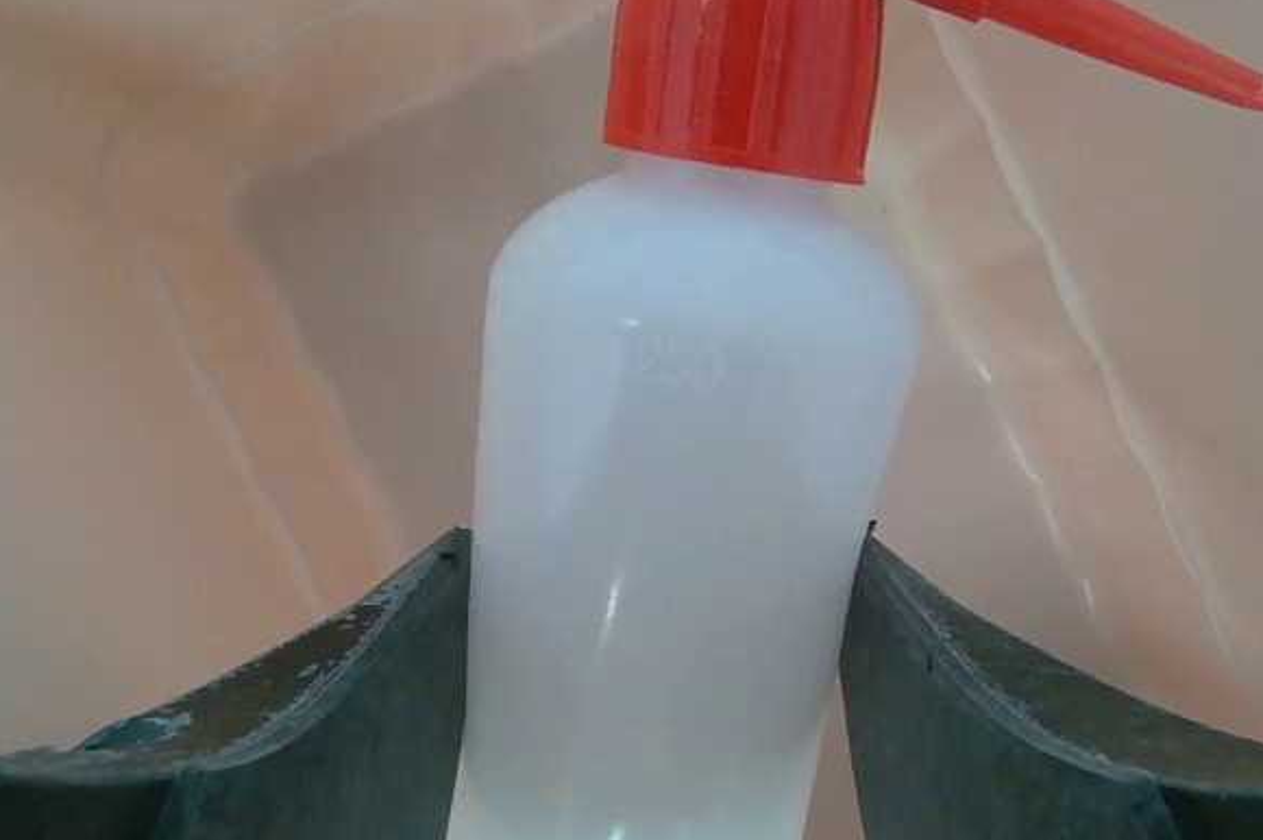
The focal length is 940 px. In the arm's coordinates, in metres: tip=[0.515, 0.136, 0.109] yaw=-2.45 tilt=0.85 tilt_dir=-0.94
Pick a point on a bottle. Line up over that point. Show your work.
Bottle: at (702, 314)
Going straight down, the gripper lands at: (657, 546)
Offset right in the image ≈ 0.003 m
Offset up in the image ≈ 0.033 m
Image right, in the arm's axes = (cos(yaw), sin(yaw)) = (cos(-2.45), sin(-2.45)) = (-0.770, -0.638)
Image up, in the arm's axes = (-sin(yaw), cos(yaw)) = (0.638, -0.770)
Move = offset right × image right + offset up × image up = 0.003 × (-0.770, -0.638) + 0.033 × (0.638, -0.770) = (0.019, -0.027) m
Target = tip + move = (0.515, 0.136) + (0.019, -0.027) = (0.534, 0.109) m
Length of the move = √(0.019² + (-0.027)²) = 0.033 m
Lined up to begin with (within 0.02 m)? 0.033 ≥ 0.02, so no
